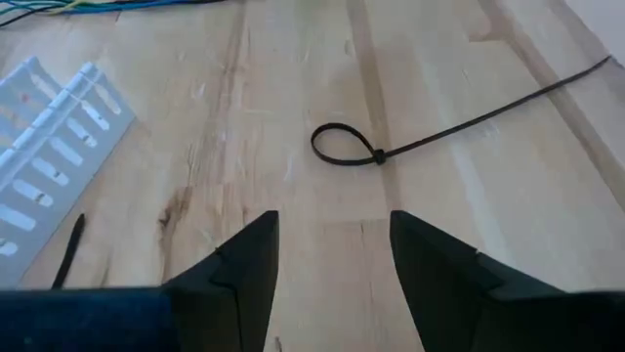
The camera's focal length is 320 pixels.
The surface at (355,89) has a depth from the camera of 22.4 cm.
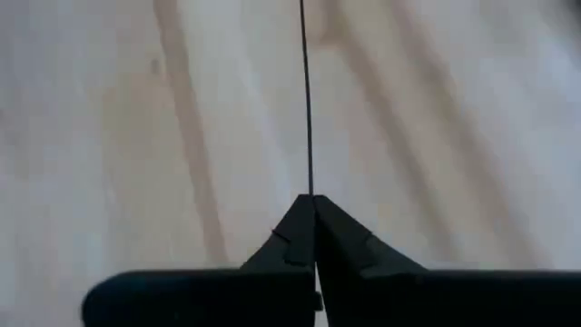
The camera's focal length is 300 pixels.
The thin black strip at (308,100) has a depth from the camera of 17.9 cm.
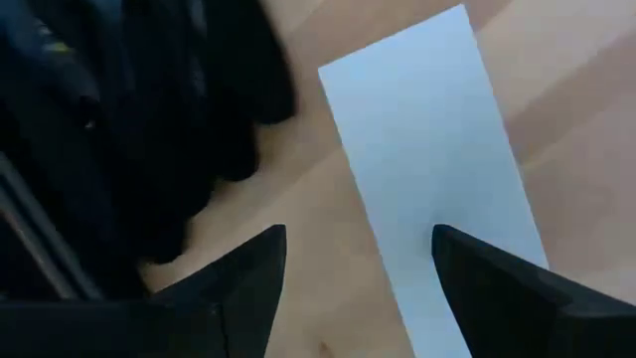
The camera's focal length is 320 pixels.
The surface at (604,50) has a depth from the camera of 9.3 cm.
